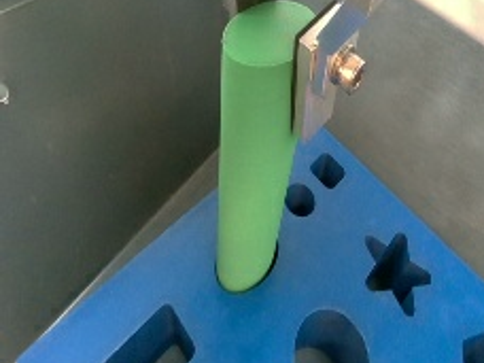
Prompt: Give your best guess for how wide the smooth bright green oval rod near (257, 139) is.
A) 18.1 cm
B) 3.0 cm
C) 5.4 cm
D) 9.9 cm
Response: B

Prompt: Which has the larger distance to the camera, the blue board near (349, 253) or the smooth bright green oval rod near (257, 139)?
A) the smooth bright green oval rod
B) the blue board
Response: B

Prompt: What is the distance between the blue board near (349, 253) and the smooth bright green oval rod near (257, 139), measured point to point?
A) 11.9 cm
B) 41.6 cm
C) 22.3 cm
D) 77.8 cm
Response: A

